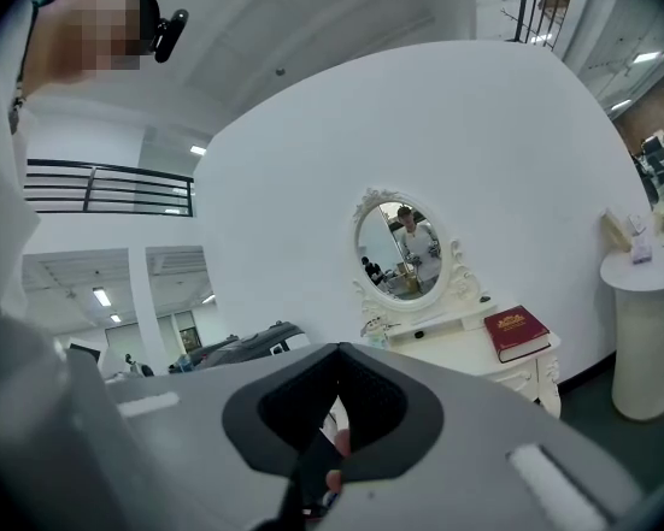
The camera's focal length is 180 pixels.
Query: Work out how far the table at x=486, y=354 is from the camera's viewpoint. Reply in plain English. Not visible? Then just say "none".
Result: The table at x=486, y=354 appears at a camera distance of 0.579 meters.
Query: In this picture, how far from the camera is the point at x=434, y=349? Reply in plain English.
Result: From the look of it, the point at x=434, y=349 is 0.783 meters from the camera.
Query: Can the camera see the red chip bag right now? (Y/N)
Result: N.
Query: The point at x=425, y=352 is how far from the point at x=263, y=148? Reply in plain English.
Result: As the crow flies, the point at x=263, y=148 to the point at x=425, y=352 is 1.884 meters.
